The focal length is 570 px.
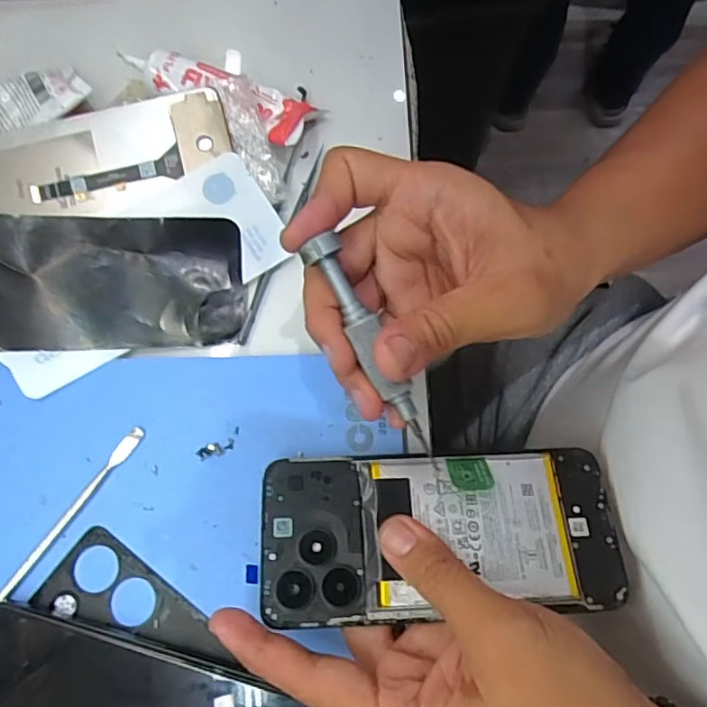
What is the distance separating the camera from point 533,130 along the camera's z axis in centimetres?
132.1

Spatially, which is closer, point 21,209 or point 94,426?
point 94,426

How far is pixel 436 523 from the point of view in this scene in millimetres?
264

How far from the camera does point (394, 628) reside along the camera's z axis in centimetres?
25.0

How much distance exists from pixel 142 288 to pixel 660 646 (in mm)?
326

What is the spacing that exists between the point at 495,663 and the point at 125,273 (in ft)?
0.850

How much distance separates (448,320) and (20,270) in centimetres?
22.9

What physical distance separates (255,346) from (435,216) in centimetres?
13.3

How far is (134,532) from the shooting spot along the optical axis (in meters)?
0.283

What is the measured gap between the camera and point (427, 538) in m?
0.248

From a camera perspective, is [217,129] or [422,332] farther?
[217,129]

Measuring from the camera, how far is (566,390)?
17.09 inches

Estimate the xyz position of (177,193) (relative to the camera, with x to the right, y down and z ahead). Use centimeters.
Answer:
(-10.3, -9.3, 33.2)

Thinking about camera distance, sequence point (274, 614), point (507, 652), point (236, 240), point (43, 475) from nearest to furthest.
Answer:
point (507, 652) < point (274, 614) < point (43, 475) < point (236, 240)

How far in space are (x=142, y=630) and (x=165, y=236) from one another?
0.206 metres

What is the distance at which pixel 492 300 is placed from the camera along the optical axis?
0.729 feet

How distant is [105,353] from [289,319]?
0.101 metres

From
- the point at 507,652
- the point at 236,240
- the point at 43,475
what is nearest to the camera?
the point at 507,652

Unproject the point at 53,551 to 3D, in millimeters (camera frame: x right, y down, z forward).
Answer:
(-148, 98, 281)

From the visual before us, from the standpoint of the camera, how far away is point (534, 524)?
0.873 ft

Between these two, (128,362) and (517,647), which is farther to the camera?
(128,362)

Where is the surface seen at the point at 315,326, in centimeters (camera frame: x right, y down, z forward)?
(-1.6, -1.1, 23.9)

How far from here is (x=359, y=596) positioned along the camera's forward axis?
249 mm
